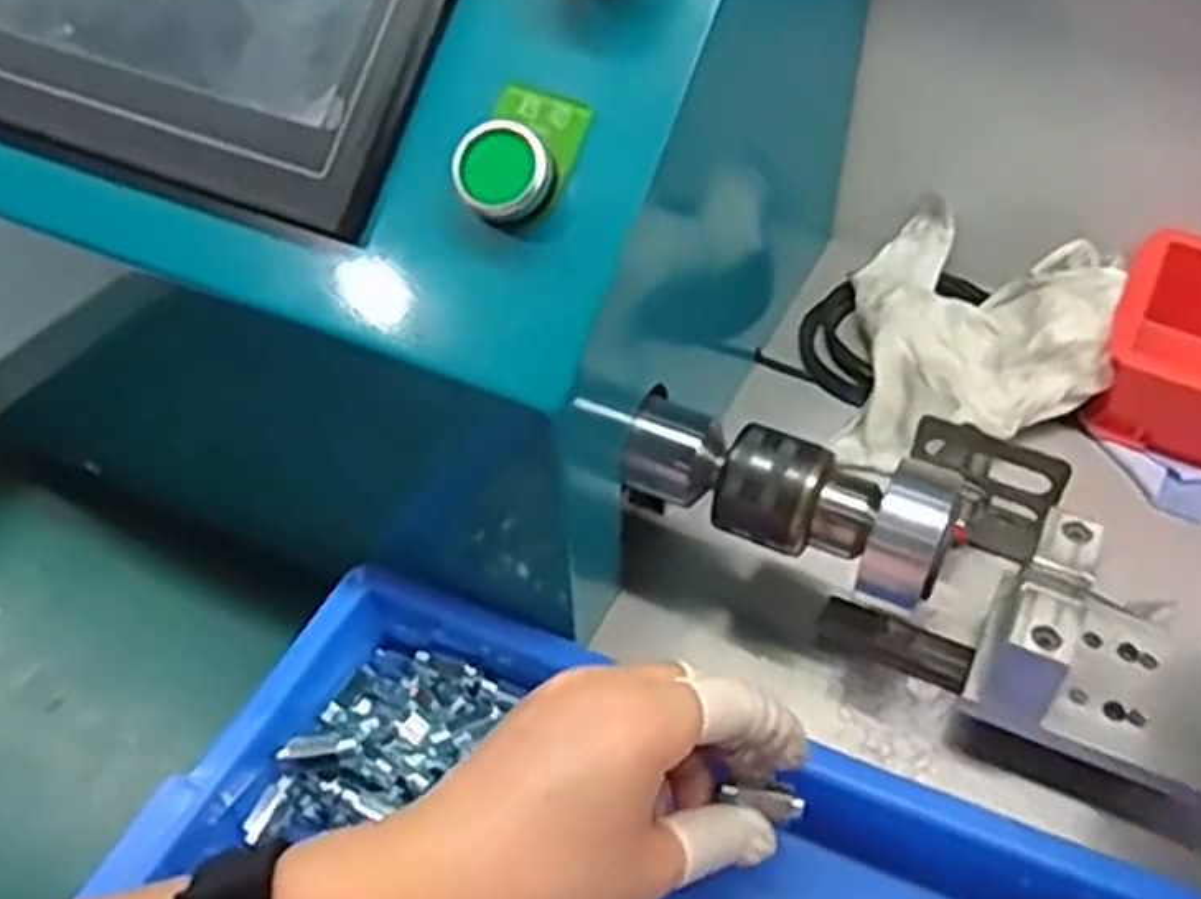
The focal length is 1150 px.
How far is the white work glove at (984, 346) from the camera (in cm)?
53.3
